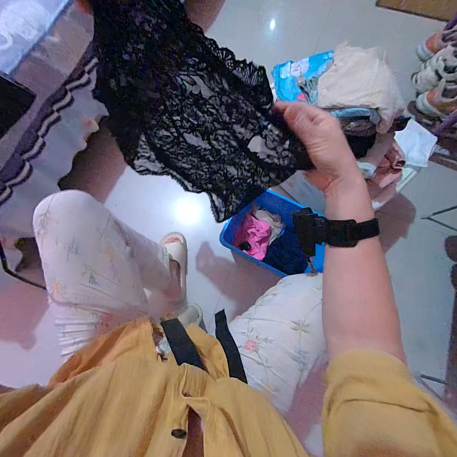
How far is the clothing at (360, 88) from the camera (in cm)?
43.3
